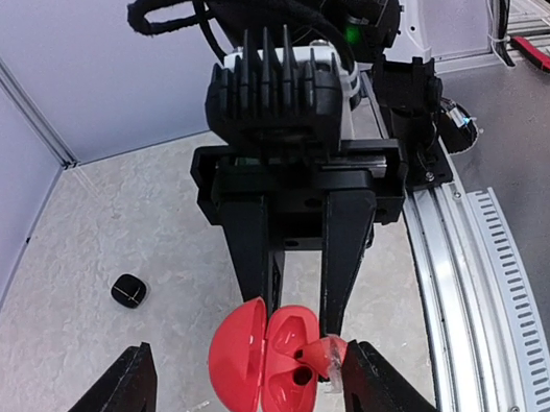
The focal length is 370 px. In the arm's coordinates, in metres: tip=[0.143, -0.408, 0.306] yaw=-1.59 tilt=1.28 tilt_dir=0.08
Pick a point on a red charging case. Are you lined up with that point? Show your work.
Red charging case: at (255, 366)
Spot straight below the gripper: (282, 389)
Gap right in the picture ~ -0.006 m
Gap up in the picture ~ 0.008 m
Picture right, in the arm's axes = (cos(yaw), sin(yaw)) = (cos(-1.59), sin(-1.59)) = (-0.019, -1.000)
Picture up, in the arm's axes = (-sin(yaw), cos(yaw)) = (1.000, -0.019)
Move = gap right * picture right + gap up * picture up = -0.006 * (-0.019, -1.000) + 0.008 * (1.000, -0.019) = (0.008, 0.006) m
Target = tip + move = (0.143, -0.408) + (0.008, 0.006) = (0.151, -0.402) m
Distance to move = sqrt(0.008**2 + 0.006**2) = 0.010 m
Lined up (within 0.02 m)? 0.010 < 0.02, so yes
